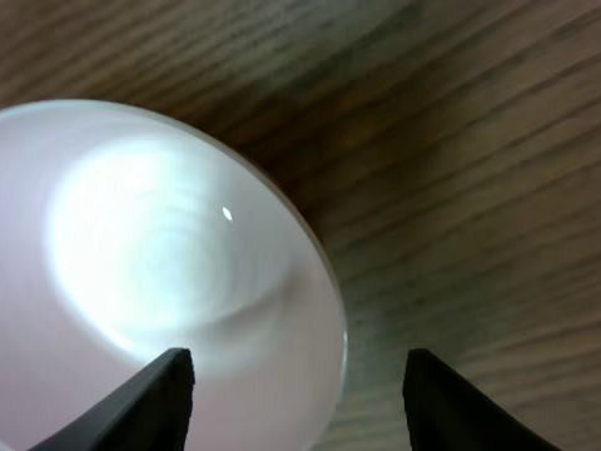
Estimate the true distance between the spot at (149, 122) and the spot at (83, 425).
From the spot at (149, 122) to the spot at (83, 425) it is 93 millimetres.
Guess how far the spot at (63, 224) is from the lens.
The range from the camera to the spot at (63, 224) is 139 millimetres.
Estimate the distance between the camera and the spot at (83, 425).
Relative to the camera, the spot at (83, 425) sits at a depth of 60 millimetres.
